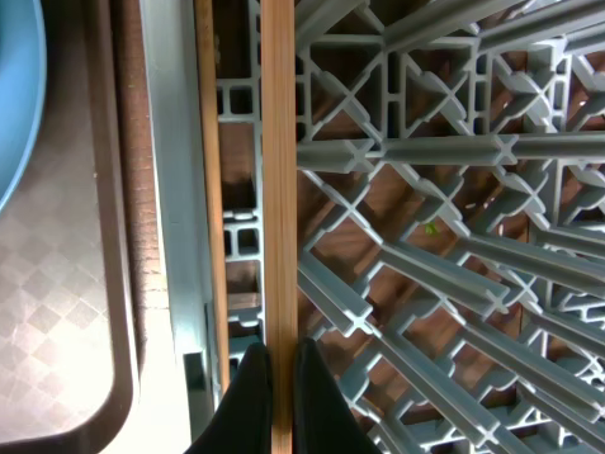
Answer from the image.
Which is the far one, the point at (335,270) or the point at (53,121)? the point at (335,270)
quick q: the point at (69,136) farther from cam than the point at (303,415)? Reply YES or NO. YES
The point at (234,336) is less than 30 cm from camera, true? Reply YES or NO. YES
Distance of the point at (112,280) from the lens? around 20 cm
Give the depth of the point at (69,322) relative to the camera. around 19 cm
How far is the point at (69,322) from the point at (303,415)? around 17 cm
